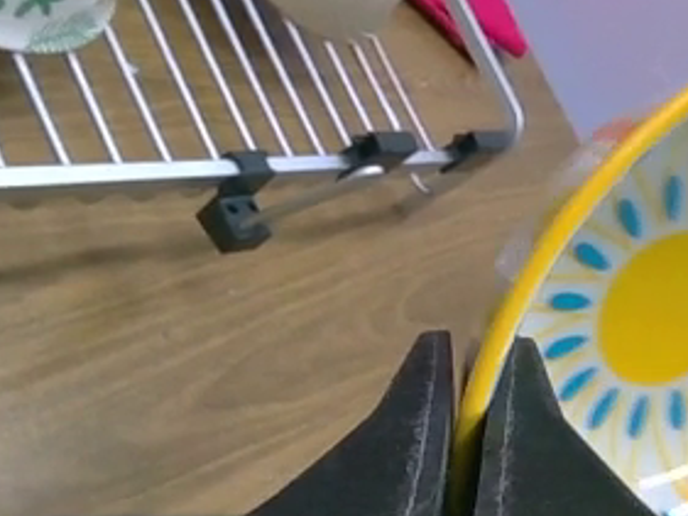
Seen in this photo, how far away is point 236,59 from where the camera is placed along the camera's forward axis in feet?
1.695

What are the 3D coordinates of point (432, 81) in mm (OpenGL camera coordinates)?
(63, 124, -673)

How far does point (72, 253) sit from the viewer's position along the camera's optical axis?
0.384 m

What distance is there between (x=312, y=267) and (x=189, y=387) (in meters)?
0.110

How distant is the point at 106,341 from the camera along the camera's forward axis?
1.239 ft

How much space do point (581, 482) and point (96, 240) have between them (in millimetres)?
332

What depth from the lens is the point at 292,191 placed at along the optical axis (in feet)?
1.642

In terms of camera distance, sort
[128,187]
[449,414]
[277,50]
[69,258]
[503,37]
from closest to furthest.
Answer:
[449,414], [128,187], [69,258], [277,50], [503,37]

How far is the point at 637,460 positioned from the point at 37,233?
266mm

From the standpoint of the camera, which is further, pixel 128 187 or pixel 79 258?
pixel 79 258

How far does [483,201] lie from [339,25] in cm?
19.9

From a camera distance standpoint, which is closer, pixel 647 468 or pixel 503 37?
pixel 647 468

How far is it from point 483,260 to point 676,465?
435 millimetres

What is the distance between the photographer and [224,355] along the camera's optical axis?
41.5cm

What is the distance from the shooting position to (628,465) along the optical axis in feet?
0.573

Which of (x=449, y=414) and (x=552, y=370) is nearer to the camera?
(x=449, y=414)

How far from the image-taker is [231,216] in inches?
14.64

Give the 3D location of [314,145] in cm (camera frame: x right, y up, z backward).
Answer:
(-1.4, 6.1, -52.6)

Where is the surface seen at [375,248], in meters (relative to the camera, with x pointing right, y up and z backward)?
(0.019, 0.005, -0.531)

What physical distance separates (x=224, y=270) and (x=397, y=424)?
338mm

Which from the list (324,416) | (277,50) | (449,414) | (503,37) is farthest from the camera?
(503,37)

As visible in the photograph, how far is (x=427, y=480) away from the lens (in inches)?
3.51

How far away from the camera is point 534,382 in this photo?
0.384 ft
